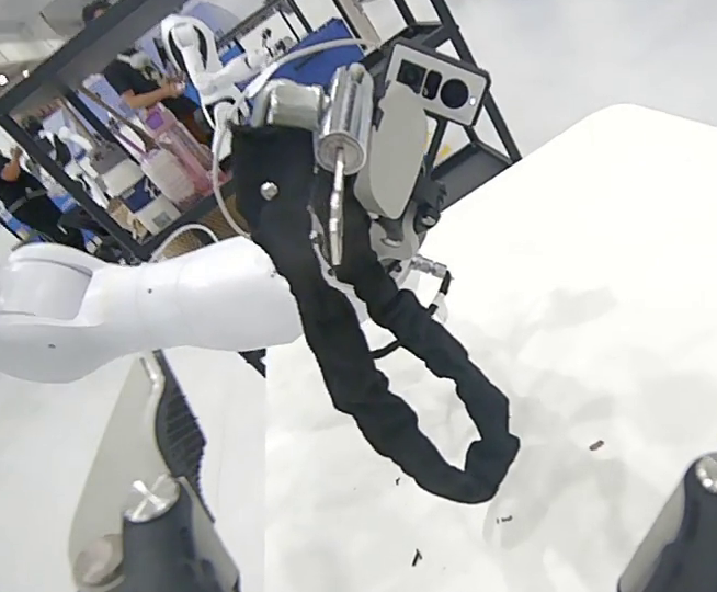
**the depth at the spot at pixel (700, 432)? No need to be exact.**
That's 12in.

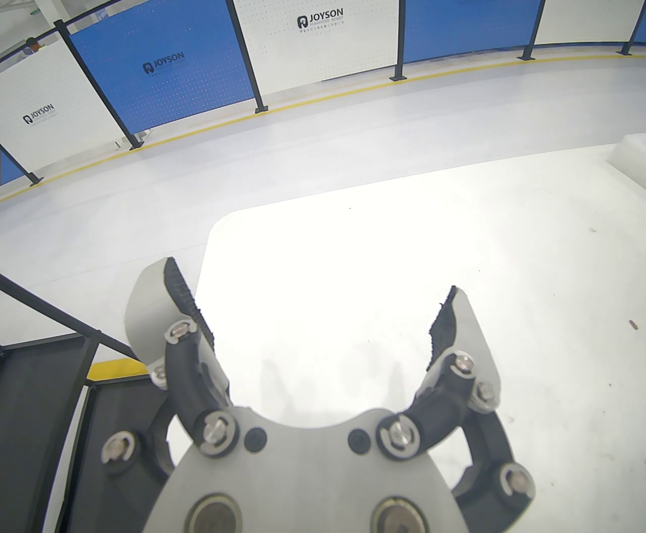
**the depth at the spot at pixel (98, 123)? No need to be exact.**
That's 95in.

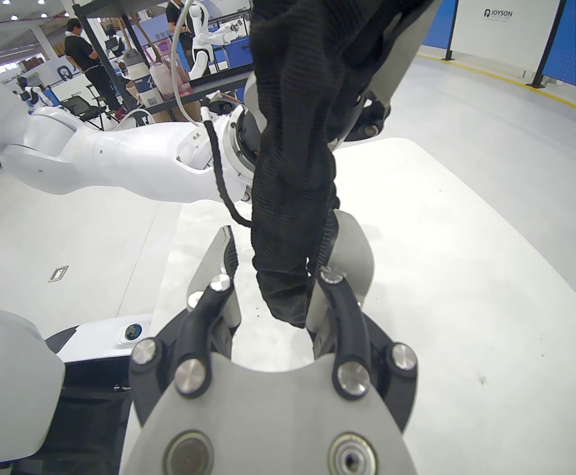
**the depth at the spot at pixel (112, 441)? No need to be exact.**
That's 20in.

